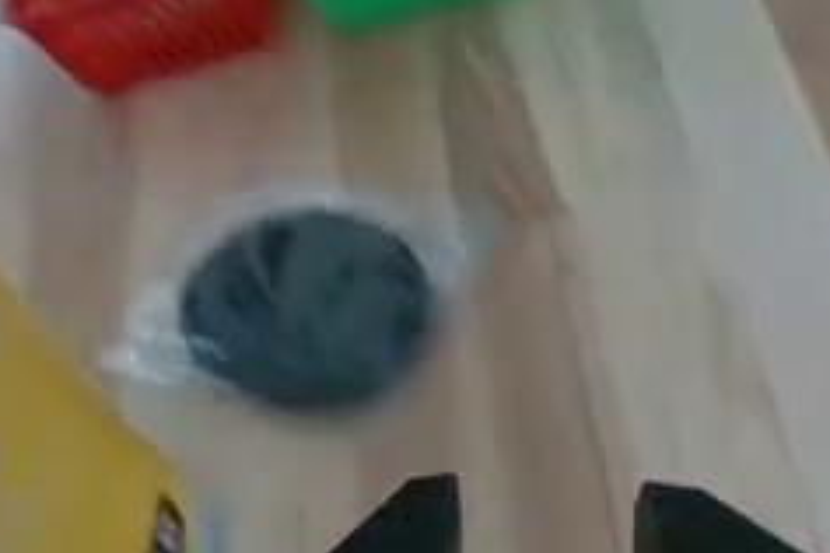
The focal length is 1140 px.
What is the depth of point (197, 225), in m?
0.45
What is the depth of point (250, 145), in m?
0.47
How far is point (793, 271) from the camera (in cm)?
36.7
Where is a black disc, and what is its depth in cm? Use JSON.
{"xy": [309, 302], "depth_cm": 40.6}
